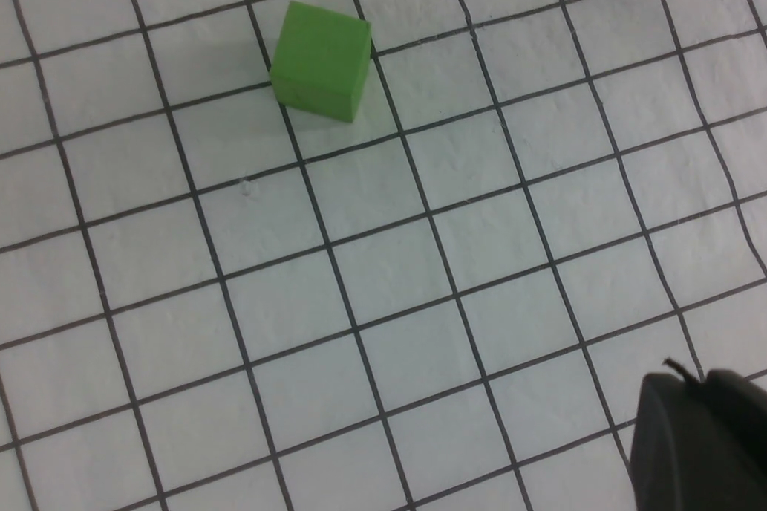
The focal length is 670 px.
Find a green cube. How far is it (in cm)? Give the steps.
Position in the image: (323, 51)
Opposite edges: (308, 111), (334, 12)
Span in pixels = sqrt((334 - 308)^2 + (111 - 12)^2) = 102 px
Real span ≈ 4.5 cm
Distance from the camera = focal length * real span / span in pixels = 670 * 4.5 / 102 = 29.6 cm
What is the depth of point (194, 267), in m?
0.296
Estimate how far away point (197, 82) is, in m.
0.309
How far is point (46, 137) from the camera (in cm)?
29.8
